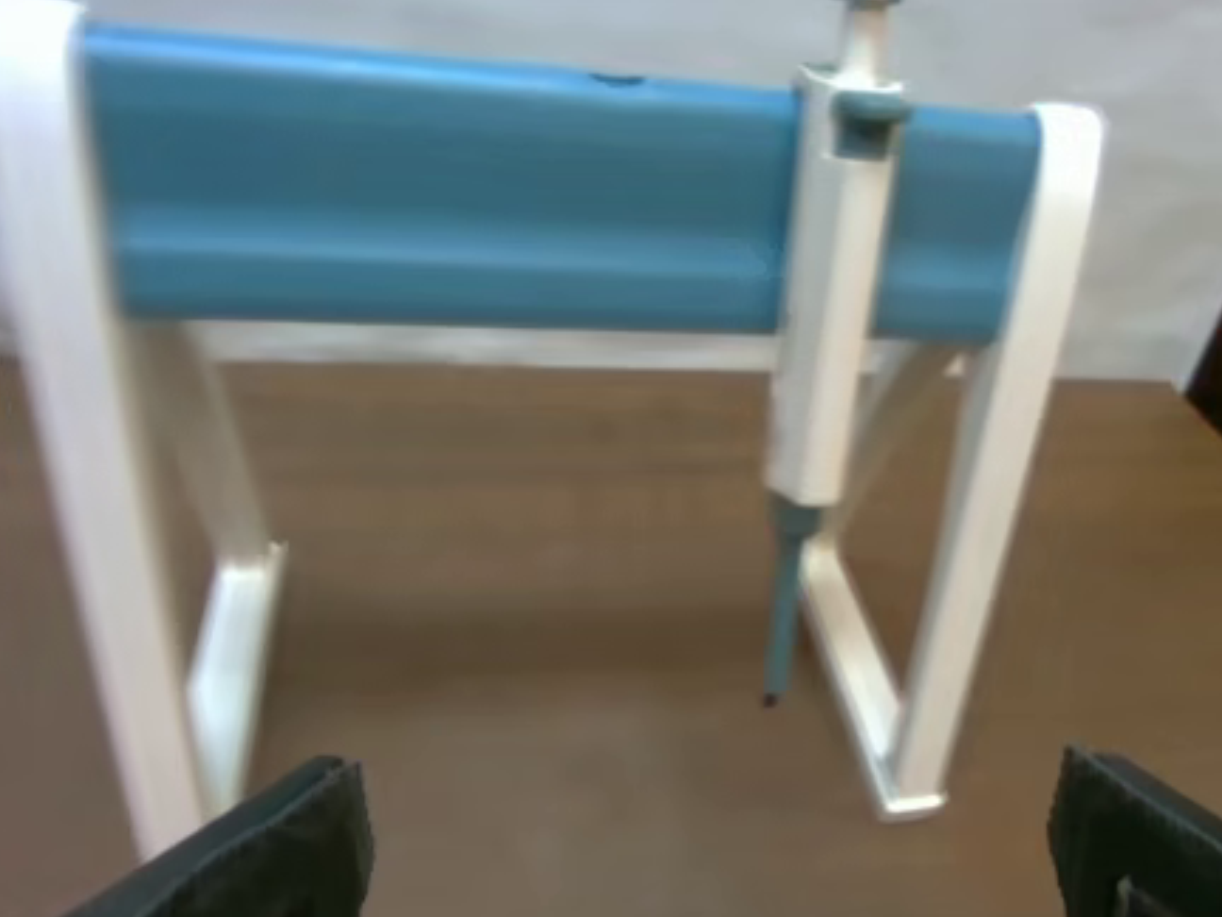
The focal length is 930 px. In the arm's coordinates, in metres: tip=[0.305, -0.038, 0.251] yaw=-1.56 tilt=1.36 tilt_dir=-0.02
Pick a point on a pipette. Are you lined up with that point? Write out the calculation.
Pipette: pixel (824, 318)
Where the gripper would land, going straight down: below the image
Offset right in the image ≈ 0.035 m
Offset up in the image ≈ 0.185 m
Image right, in the arm's axes = (cos(yaw), sin(yaw)) = (cos(-1.56), sin(-1.56)) = (0.011, -1.000)
Image up, in the arm's axes = (-sin(yaw), cos(yaw)) = (1.000, 0.011)
Move = offset right × image right + offset up × image up = 0.035 × (0.011, -1.000) + 0.185 × (1.000, 0.011) = (0.185, -0.033) m
Target = tip + move = (0.305, -0.038) + (0.185, -0.033) = (0.490, -0.071) m
Length of the move = √(0.185² + (-0.033)²) = 0.188 m
Lined up (within 0.02 m)? 0.188 ≥ 0.02, so no
